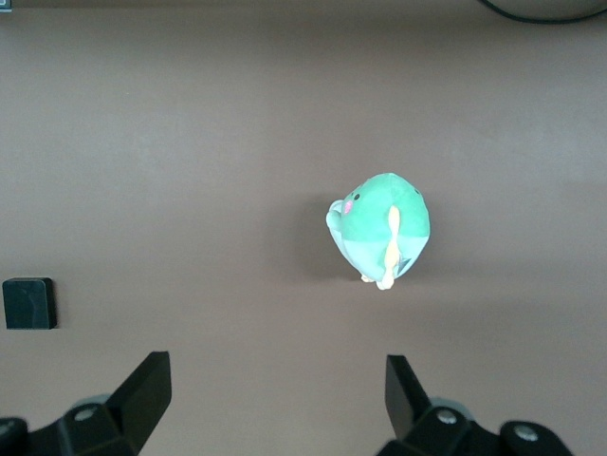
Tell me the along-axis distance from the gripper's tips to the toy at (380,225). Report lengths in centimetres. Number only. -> 23.8
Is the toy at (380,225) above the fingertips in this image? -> yes
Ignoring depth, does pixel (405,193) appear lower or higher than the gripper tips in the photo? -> higher
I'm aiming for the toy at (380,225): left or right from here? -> right
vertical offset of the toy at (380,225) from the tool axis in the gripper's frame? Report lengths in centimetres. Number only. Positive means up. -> +3.7
